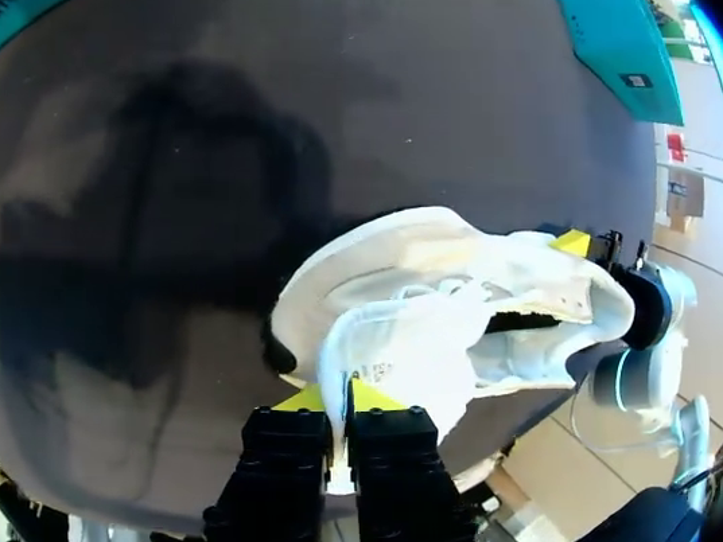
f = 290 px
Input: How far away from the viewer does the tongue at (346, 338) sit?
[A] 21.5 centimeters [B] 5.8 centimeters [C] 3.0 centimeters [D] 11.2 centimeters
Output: D
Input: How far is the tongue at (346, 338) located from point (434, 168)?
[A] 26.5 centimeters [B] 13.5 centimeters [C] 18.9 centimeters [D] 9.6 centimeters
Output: B
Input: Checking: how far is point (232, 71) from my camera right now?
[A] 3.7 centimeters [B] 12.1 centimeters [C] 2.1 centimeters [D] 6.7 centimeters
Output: B
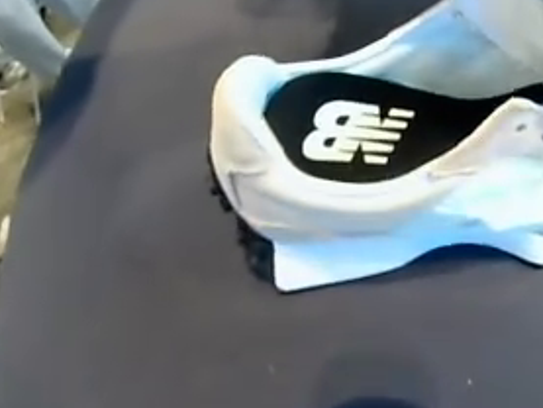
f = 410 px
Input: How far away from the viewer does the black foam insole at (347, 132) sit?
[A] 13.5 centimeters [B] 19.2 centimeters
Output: B
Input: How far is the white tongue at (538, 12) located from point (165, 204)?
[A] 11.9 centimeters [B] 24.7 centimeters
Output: B
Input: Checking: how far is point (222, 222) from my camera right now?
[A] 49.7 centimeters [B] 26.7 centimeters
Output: B
